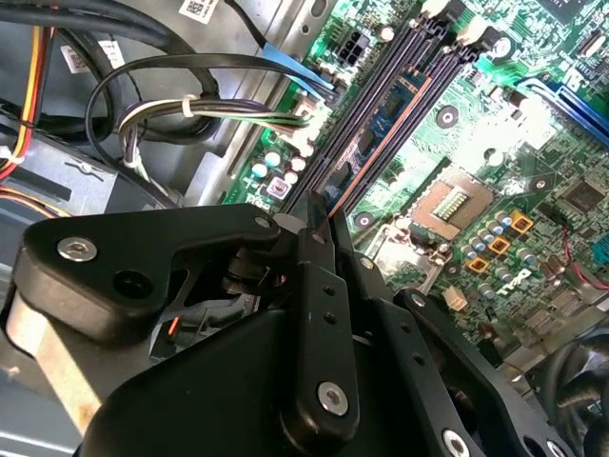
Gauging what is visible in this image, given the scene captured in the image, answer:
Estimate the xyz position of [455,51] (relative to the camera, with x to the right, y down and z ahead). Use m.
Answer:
(0.070, -0.082, 0.173)

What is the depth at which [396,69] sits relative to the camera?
0.598 ft

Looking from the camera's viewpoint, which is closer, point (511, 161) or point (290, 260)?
point (290, 260)

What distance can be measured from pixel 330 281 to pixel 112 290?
5.1 centimetres

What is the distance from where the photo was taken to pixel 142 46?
19.1cm

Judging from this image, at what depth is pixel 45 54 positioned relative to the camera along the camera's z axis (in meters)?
0.139

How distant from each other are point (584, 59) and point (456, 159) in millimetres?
75

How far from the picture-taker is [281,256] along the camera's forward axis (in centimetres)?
11.3

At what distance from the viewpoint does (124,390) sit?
55 mm

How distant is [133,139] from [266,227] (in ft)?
0.306

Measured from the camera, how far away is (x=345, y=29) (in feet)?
0.579

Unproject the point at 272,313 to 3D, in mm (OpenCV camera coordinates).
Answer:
(-7, 20, 86)

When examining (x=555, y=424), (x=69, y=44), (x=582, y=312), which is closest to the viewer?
(x=69, y=44)

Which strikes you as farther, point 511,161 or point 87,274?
point 511,161

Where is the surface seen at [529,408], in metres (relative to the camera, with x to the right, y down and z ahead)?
(0.052, 0.042, 0.086)

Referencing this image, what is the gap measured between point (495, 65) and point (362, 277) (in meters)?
0.142

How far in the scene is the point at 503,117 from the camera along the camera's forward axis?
200 millimetres

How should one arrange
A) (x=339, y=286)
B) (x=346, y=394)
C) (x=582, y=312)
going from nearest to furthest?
(x=346, y=394) → (x=339, y=286) → (x=582, y=312)

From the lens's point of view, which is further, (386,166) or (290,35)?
(386,166)

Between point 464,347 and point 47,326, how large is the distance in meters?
0.098

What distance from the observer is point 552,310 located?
0.888ft

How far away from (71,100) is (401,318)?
0.642ft

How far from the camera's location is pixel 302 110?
0.583 ft
